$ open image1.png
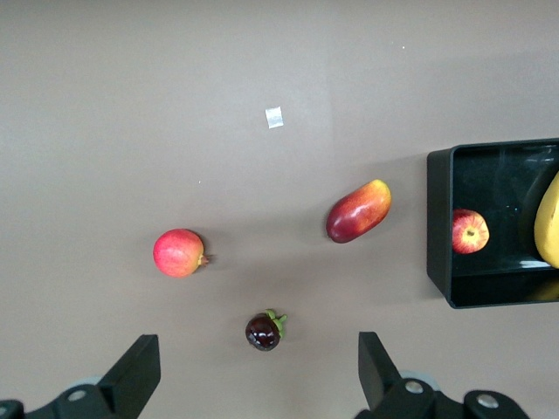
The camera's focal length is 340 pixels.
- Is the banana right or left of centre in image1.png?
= right
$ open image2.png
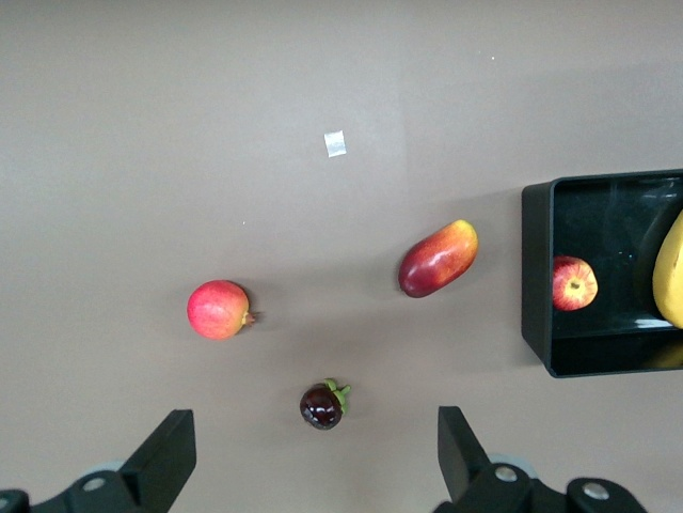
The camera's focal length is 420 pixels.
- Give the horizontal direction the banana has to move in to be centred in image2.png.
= left
